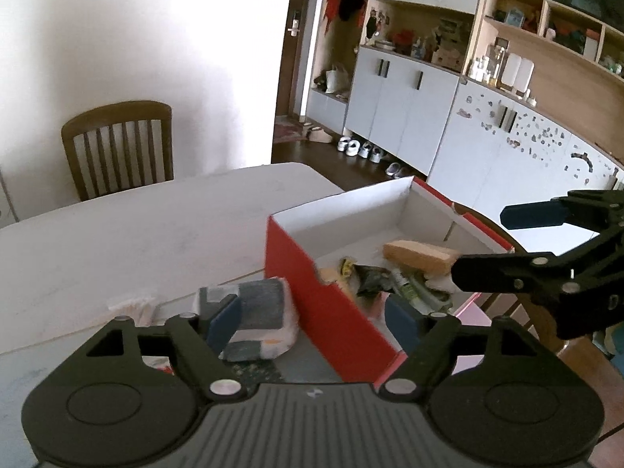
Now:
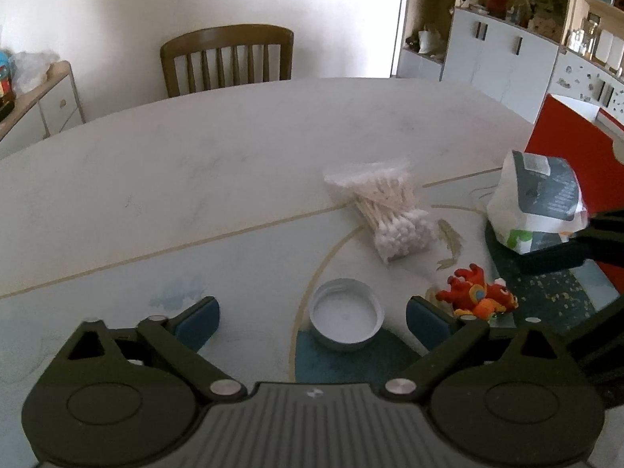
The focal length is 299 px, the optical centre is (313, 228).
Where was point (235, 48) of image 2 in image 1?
[124, 124]
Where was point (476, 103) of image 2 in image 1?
[289, 187]
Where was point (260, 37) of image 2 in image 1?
[143, 114]
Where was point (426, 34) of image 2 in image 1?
[334, 73]
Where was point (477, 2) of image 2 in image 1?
[383, 38]
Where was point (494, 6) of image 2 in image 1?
[400, 40]
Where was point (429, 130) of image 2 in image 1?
[206, 241]
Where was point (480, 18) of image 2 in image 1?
[383, 56]
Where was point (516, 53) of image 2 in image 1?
[416, 88]
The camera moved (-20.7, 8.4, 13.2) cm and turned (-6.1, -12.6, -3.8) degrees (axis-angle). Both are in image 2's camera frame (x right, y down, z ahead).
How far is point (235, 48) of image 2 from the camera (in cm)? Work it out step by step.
Same point in image 1: (124, 124)
Lens distortion: too large to triangulate
Depth ≈ 86.6 cm
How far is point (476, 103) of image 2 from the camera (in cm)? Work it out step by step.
Same point in image 1: (289, 187)
Lens distortion: too large to triangulate
Depth ≈ 45.0 cm
